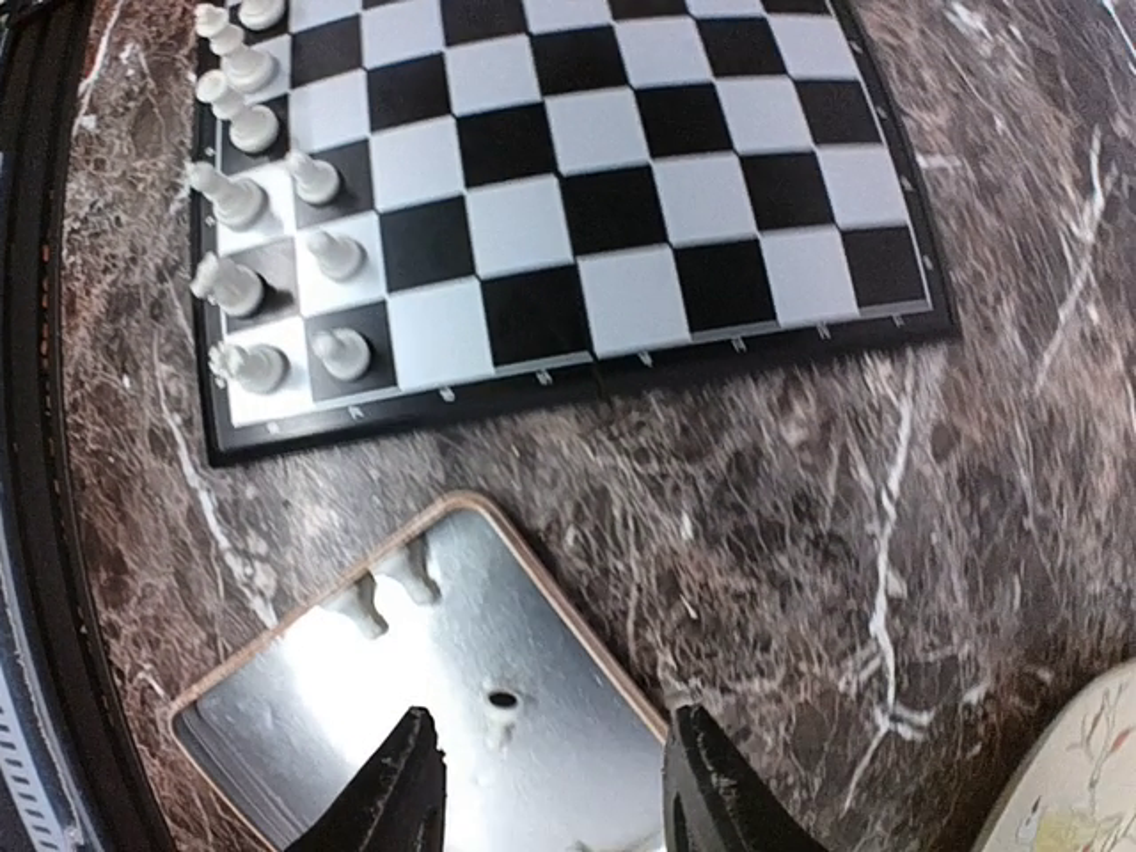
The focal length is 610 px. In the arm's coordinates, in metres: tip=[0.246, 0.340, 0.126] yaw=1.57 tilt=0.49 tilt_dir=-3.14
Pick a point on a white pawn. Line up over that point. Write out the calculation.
White pawn: pixel (341, 350)
Where the gripper would land: (555, 595)
Gap right in the image ≈ -0.067 m
Gap up in the image ≈ 0.080 m
Image right, in the arm's axes = (cos(yaw), sin(yaw)) = (cos(1.57), sin(1.57)) = (0.001, 1.000)
Image up, in the arm's axes = (-sin(yaw), cos(yaw)) = (-1.000, 0.001)
Move = gap right · image right + gap up · image up = -0.067 · (0.001, 1.000) + 0.080 · (-1.000, 0.001) = (-0.080, -0.067) m
New position = tip + move = (0.246, 0.340) + (-0.080, -0.067) = (0.166, 0.273) m
Distance to move = √((-0.080)² + (-0.067)²) = 0.104 m
Lined up already (within 0.02 m)? 0.104 ≥ 0.02, so no
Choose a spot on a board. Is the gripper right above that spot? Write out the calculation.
Board: pixel (606, 196)
Where the gripper would land: (555, 595)
Gap right in the image ≈ 0.017 m
Gap up in the image ≈ 0.133 m
Image right, in the arm's axes = (cos(yaw), sin(yaw)) = (cos(1.57), sin(1.57)) = (0.001, 1.000)
Image up, in the arm's axes = (-sin(yaw), cos(yaw)) = (-1.000, 0.001)
Move = gap right · image right + gap up · image up = 0.017 · (0.001, 1.000) + 0.133 · (-1.000, 0.001) = (-0.133, 0.017) m
New position = tip + move = (0.246, 0.340) + (-0.133, 0.017) = (0.113, 0.357) m
Distance to move = √((-0.133)² + 0.017²) = 0.134 m
Lined up (within 0.02 m)? 0.134 ≥ 0.02, so no
